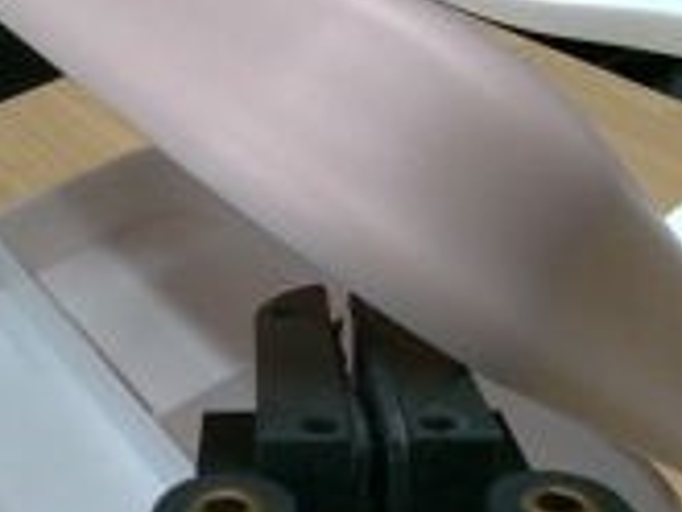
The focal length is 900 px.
delta depth the point at column 126, row 245 vs the point at column 270, row 423 in centimeters? Use a full sentence. Relative to the camera, the point at column 126, row 245 is deeper than the point at column 270, row 423 by 22.9 cm.
Depth estimate for the point at column 642, row 406, please. Answer in centimeters. Use a full sentence. The estimated depth of the point at column 642, row 406 from the camera is 9.5 cm.
Estimate depth: the point at column 465, row 501. Answer in centimeters. Use a full sentence. The z-distance from the camera to the point at column 465, row 501 is 7.8 cm.
What depth would a depth sensor at the camera report for the point at column 431, row 200 in centimeters? Use a full sentence. Seen from the camera, the point at column 431, row 200 lies at a depth of 7.8 cm.
Roughly how far is the point at column 245, row 171 from the point at column 642, row 406 in the actual scene in centimeters? Use a full sentence. Taking depth into account, the point at column 245, row 171 and the point at column 642, row 406 are 4.8 cm apart.
Give an estimate of the distance between the point at column 465, row 501 and the point at column 547, row 167. Answer in centimeters. Use a full sentence. The 3D distance between the point at column 465, row 501 and the point at column 547, row 167 comes to 3.0 cm.
depth of the point at column 547, row 167
Answer in centimeters. Use a full sentence. The camera is separated from the point at column 547, row 167 by 7.8 cm.
